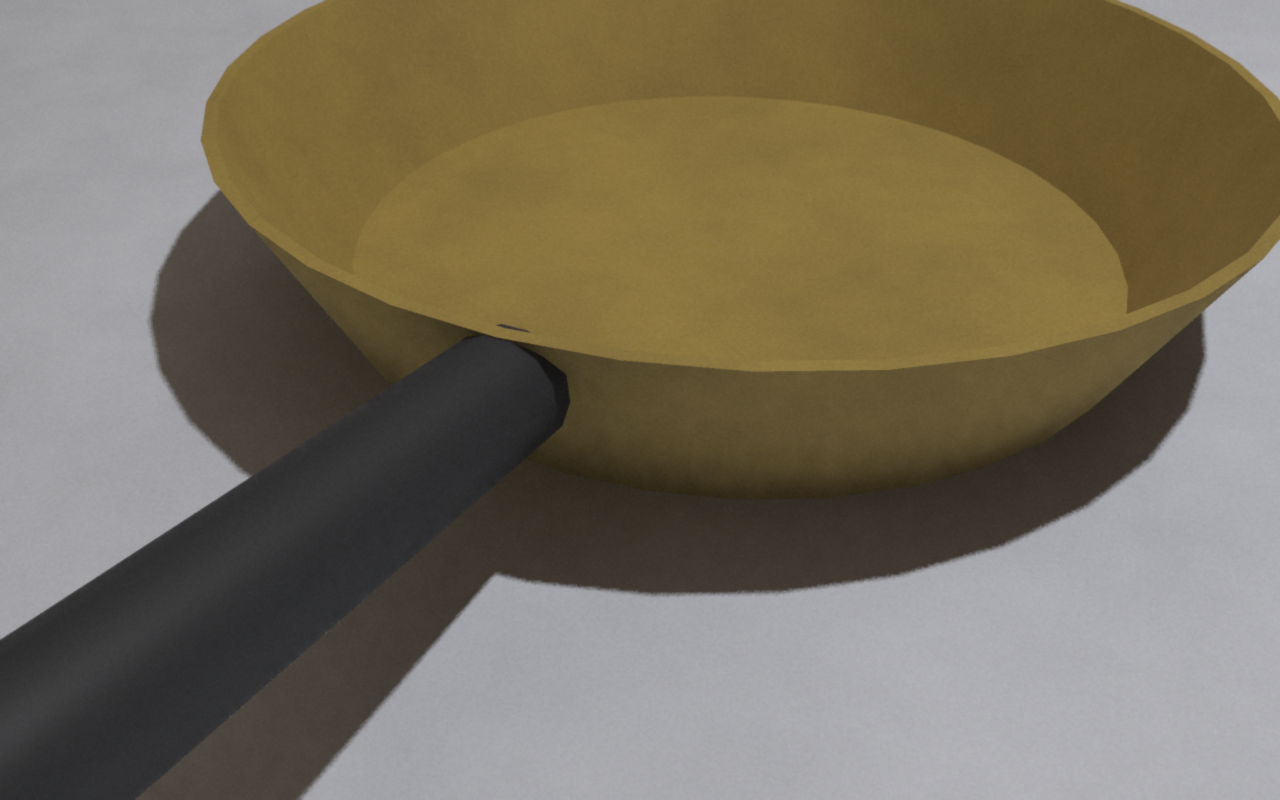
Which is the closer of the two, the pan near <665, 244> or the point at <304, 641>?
the point at <304, 641>
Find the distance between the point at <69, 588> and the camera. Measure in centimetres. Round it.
roughly 23 cm
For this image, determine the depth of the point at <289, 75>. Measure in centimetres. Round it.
roughly 33 cm
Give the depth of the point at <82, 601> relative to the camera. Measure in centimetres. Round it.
roughly 14 cm
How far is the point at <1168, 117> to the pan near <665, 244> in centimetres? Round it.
roughly 13 cm
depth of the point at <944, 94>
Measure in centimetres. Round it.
roughly 38 cm
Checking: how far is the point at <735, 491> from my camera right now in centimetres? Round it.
roughly 25 cm
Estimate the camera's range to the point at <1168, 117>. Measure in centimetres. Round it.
roughly 33 cm
